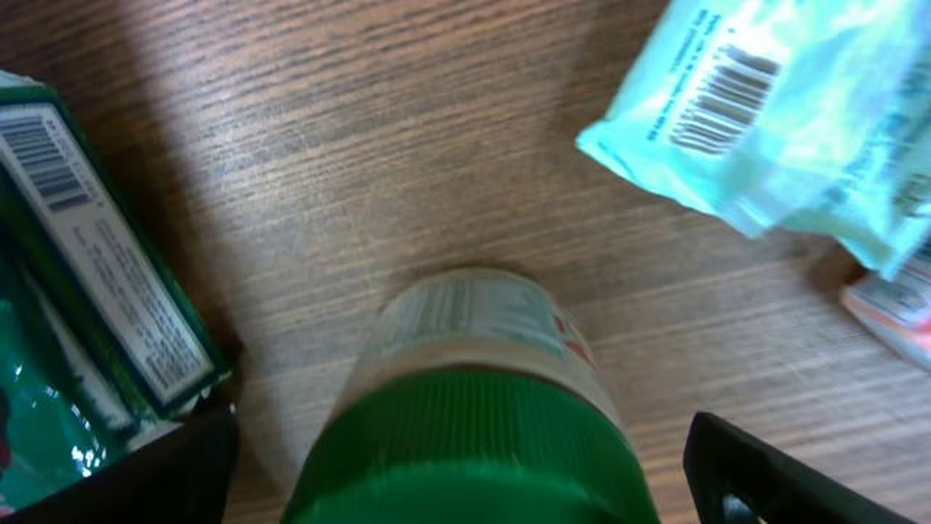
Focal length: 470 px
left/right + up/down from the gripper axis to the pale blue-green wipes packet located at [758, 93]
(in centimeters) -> Move 6.3 cm right and 6.2 cm up.
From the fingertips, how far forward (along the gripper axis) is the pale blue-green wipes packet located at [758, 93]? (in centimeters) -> It's 3.3 cm.
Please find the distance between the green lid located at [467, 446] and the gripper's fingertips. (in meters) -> About 0.034 m straight-line.
